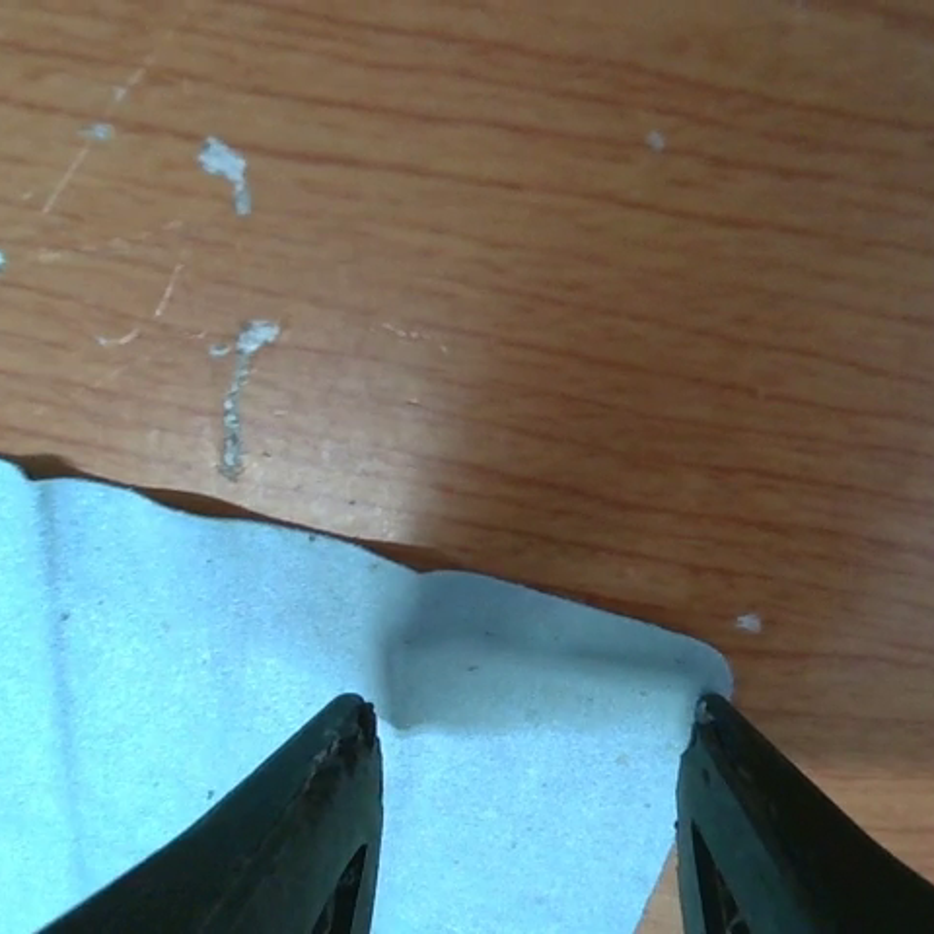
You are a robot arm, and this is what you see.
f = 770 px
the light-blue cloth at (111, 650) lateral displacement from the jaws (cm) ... 5.8 left
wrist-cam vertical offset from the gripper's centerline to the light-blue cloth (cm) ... 0.1 up
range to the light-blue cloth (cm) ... 10.5
